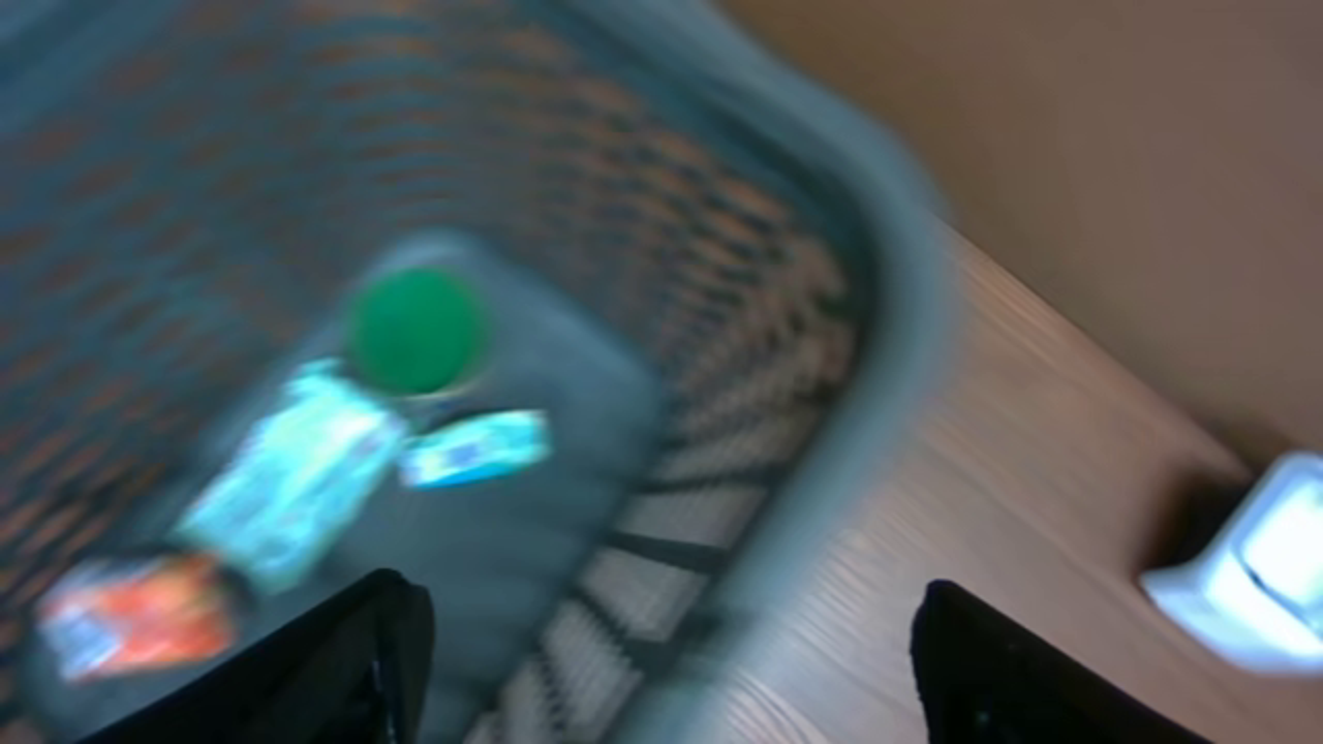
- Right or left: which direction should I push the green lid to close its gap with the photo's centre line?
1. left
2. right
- 2. right
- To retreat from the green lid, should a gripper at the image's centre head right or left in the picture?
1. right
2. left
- 1. right
